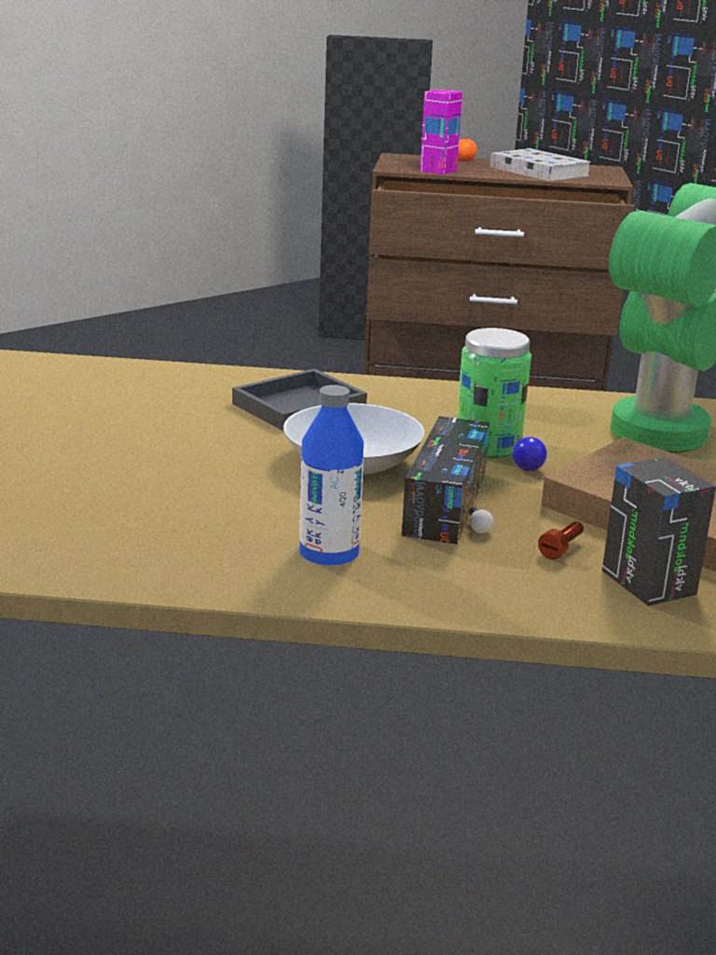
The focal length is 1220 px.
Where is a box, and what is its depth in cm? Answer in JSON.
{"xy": [657, 530], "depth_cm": 119.4}
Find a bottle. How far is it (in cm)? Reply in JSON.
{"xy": [331, 482], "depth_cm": 123.9}
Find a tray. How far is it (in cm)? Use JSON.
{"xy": [288, 395], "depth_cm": 171.9}
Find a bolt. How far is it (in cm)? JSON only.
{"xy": [558, 540], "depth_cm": 129.4}
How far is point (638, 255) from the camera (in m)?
1.485
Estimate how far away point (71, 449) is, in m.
1.527
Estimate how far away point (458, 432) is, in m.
1.440
